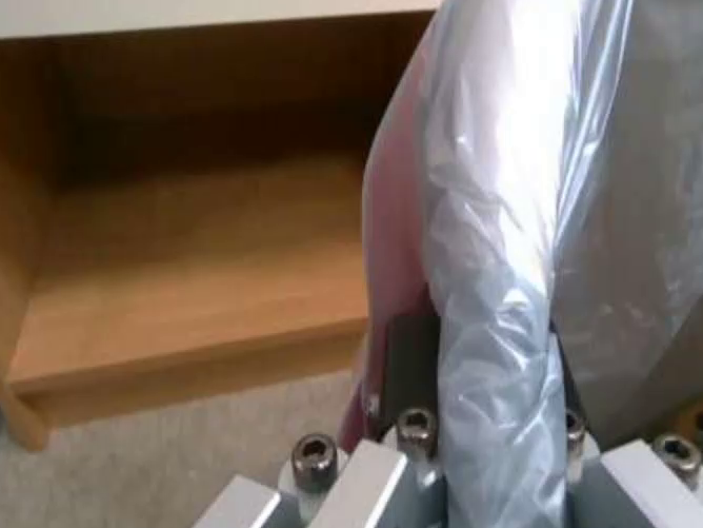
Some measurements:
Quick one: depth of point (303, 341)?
Depth: 49.2 centimetres.
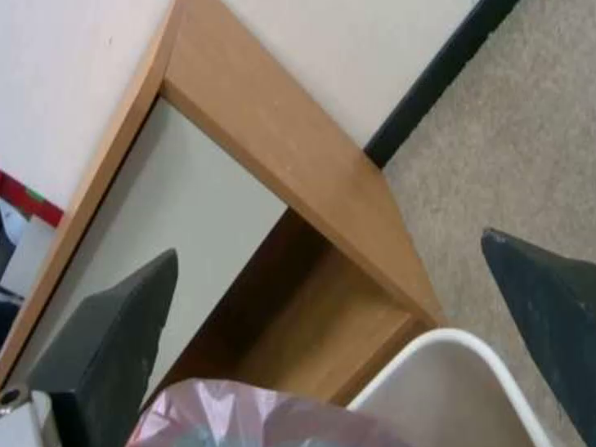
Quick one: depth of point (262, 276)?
Depth: 84.8 centimetres.
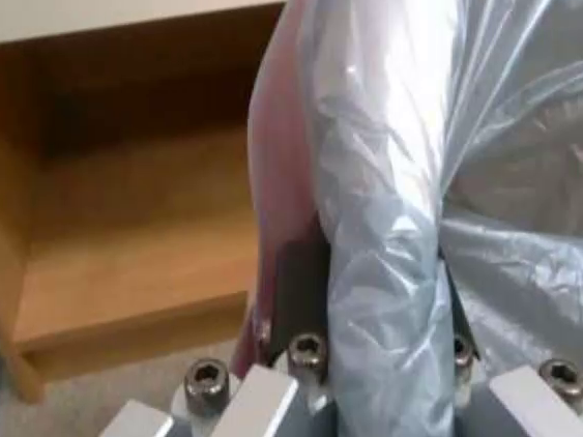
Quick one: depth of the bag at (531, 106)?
Depth: 15.8 centimetres.
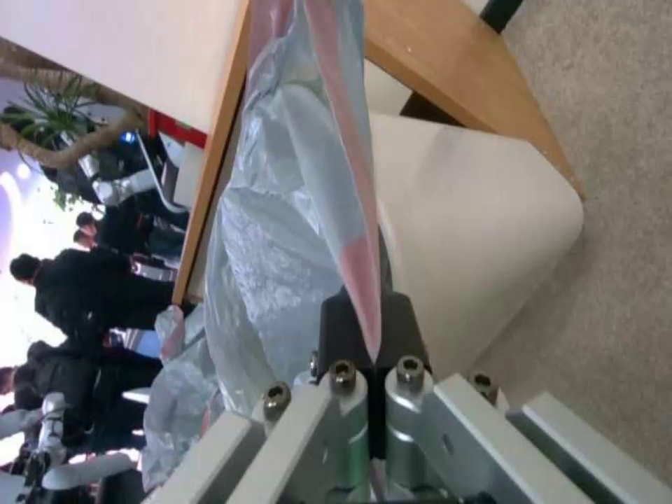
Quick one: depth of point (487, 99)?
Depth: 44.9 centimetres.
